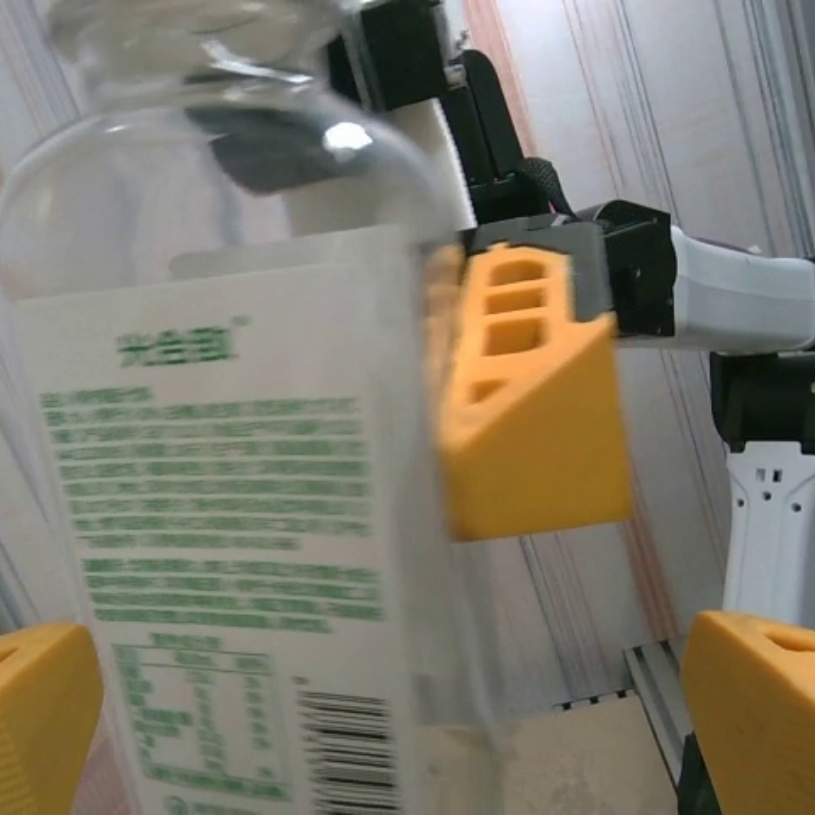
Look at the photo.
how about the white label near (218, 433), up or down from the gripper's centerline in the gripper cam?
up
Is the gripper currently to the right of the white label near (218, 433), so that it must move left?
yes
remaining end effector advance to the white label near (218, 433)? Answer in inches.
0.4
